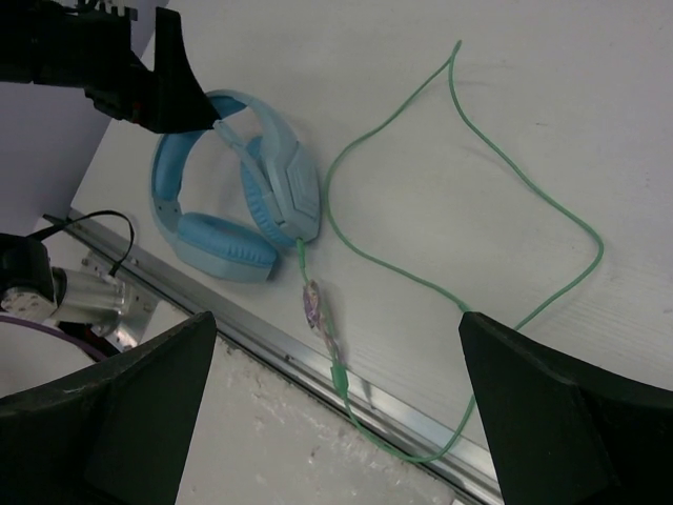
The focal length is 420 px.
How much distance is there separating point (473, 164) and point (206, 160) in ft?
1.190

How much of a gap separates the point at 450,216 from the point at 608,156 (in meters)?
0.132

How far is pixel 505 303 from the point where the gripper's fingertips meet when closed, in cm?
23.3

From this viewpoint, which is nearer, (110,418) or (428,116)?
(110,418)

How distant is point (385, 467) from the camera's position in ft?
1.130

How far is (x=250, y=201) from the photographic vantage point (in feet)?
1.308

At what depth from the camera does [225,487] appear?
16.24 inches

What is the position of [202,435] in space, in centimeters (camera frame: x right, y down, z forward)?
(-15.0, 19.4, 44.3)

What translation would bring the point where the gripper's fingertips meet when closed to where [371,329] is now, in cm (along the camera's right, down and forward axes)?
(3.0, 4.6, 23.9)

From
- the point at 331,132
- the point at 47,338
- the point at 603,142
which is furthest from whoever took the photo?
the point at 47,338

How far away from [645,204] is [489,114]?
0.152 meters

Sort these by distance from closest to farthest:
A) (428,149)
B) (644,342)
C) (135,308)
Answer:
1. (644,342)
2. (428,149)
3. (135,308)

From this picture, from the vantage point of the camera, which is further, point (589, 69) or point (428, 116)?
point (428, 116)

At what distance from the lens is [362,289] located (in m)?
0.403

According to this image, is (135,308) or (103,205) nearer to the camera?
(135,308)

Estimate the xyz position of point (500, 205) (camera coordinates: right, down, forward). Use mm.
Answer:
(138, -43, 360)

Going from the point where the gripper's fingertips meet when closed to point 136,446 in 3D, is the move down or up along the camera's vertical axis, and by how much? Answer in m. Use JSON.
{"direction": "down", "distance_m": 0.019}

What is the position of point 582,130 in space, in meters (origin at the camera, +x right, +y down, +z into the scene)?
(0.201, -0.104, 0.342)

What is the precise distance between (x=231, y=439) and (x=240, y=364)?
0.075 meters

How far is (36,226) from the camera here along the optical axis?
2.402 ft

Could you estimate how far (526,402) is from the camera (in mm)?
99

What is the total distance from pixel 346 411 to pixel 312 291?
116mm

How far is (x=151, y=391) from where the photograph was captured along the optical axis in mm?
99

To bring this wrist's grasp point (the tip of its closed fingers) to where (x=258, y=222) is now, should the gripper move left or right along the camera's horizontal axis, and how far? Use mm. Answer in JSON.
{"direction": "left", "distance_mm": 80}

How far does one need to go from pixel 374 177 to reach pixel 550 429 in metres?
0.362

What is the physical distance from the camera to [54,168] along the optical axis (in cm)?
72.2

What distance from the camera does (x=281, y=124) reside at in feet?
1.354
